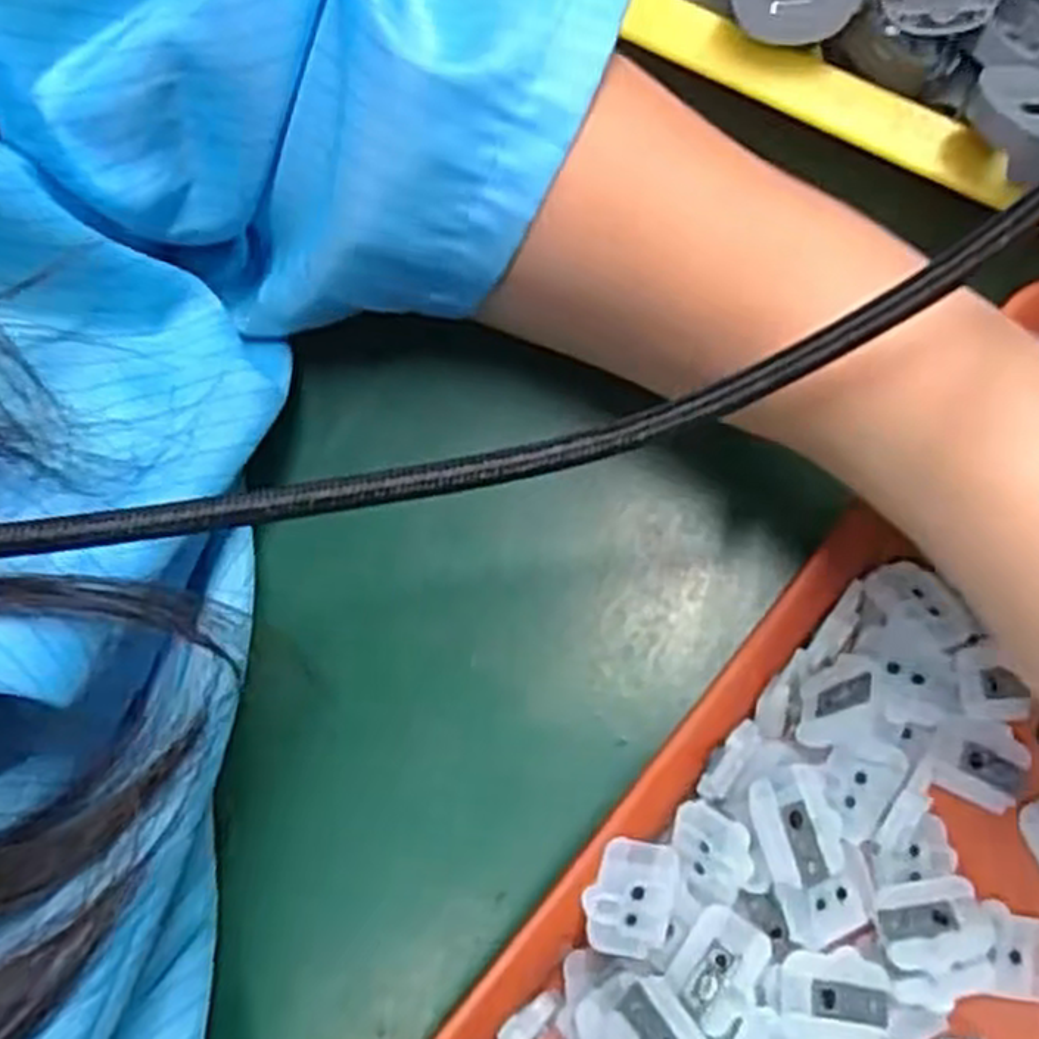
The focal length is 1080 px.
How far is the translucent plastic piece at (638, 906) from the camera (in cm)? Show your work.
Opposite edges: (631, 839), (632, 959)
Actual size ≈ 2.4 cm
Size in the image = √((632 − 631)² + (959 − 839)²) = 120 px
Depth = focal length × actual size / size in the image = 1080 × 2.4 / 120 = 21.6 cm
